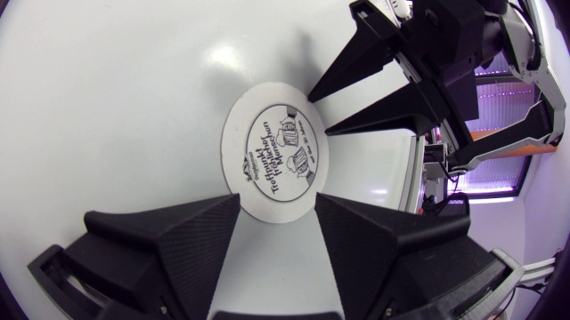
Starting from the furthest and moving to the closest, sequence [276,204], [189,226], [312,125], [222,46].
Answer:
[312,125]
[276,204]
[222,46]
[189,226]

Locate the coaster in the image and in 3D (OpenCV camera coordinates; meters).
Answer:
(274, 150), at (0.000, 0.004, 0.137)

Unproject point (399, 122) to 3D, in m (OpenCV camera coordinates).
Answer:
(0.097, -0.017, 0.136)

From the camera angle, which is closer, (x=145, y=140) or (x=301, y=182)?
(x=145, y=140)

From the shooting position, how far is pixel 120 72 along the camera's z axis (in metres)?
0.07

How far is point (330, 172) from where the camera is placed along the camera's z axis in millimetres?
180

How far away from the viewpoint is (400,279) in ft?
0.13

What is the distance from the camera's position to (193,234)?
0.224 ft

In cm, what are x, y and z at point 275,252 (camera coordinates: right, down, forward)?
(0.0, 7.9, 13.2)

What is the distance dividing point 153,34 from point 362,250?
146 millimetres

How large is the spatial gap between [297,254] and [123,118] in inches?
6.02

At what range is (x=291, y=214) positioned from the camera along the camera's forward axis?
0.473 ft

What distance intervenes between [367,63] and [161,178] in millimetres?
166

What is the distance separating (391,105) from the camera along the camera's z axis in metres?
0.12

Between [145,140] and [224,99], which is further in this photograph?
[224,99]

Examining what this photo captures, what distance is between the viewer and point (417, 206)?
329mm

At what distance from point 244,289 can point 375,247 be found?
10.1 cm

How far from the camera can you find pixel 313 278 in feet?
0.52
